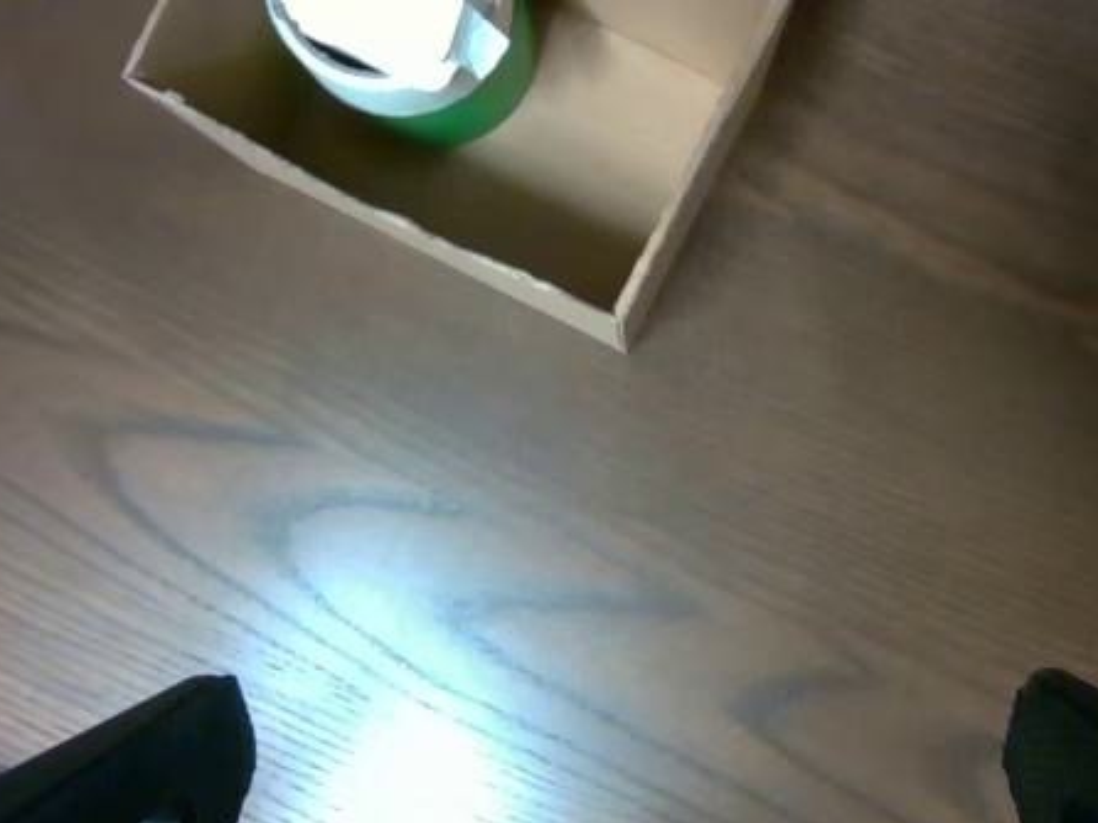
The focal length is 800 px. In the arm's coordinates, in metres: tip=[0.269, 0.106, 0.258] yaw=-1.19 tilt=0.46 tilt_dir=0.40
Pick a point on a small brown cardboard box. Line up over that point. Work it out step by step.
Small brown cardboard box: pixel (550, 208)
Going straight down, the gripper lands at: (631, 535)
Gap right in the picture ~ -0.037 m
Gap up in the picture ~ 0.149 m
Picture right, in the arm's axes = (cos(yaw), sin(yaw)) = (cos(-1.19), sin(-1.19)) = (0.372, -0.928)
Picture up, in the arm's axes = (-sin(yaw), cos(yaw)) = (0.928, 0.372)
Move = gap right * picture right + gap up * picture up = -0.037 * (0.372, -0.928) + 0.149 * (0.928, 0.372) = (0.125, 0.090) m
New position = tip + move = (0.269, 0.106) + (0.125, 0.090) = (0.394, 0.196) m
Distance to move = sqrt(0.125**2 + 0.090**2) = 0.154 m
Lined up already (within 0.02 m)? 0.154 >= 0.02, so no
